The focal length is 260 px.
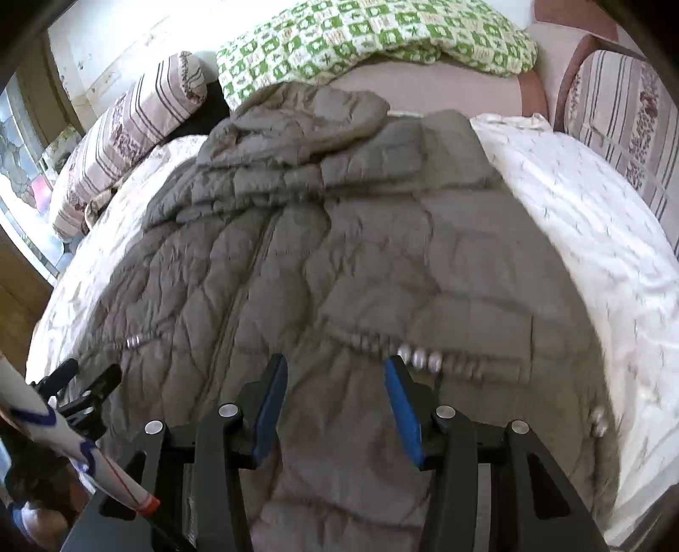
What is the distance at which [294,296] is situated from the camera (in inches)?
8.37

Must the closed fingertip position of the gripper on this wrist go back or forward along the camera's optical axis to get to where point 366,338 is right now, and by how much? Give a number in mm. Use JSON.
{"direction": "forward", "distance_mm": 48}

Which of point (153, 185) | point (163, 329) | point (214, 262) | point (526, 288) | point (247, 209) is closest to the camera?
point (526, 288)

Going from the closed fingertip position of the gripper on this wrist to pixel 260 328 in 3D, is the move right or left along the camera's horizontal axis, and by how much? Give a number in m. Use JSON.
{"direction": "left", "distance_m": 0.061}

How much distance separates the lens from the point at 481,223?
230mm

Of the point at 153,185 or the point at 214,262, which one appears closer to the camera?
the point at 214,262

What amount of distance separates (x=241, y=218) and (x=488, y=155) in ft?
1.345

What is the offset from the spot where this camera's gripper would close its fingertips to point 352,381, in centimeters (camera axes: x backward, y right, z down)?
(-3.1, 0.9, 2.1)

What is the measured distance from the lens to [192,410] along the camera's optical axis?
15.7 cm

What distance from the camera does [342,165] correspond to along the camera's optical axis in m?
0.272

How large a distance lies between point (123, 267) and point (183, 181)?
6.20 inches

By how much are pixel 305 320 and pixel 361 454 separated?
0.344ft

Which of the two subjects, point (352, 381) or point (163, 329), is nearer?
point (352, 381)

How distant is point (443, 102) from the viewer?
440 mm

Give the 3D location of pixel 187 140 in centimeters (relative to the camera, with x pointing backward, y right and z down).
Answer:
(-54.6, -41.2, -41.6)

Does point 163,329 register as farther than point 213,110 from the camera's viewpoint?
No

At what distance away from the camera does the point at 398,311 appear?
0.187 metres

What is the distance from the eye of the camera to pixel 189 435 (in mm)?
64

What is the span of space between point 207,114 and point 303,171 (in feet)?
1.910

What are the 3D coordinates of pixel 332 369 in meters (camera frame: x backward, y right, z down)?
(-0.168, -0.003, 0.052)

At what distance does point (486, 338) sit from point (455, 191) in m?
0.182

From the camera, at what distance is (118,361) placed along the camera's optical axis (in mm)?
199

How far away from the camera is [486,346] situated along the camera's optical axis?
157 millimetres

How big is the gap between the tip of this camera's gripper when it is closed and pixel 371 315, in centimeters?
6.7

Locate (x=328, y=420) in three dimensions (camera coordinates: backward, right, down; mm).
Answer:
(-146, -5, 79)

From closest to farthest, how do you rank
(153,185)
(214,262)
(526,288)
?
(526,288) < (214,262) < (153,185)

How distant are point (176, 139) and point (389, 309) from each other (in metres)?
0.767
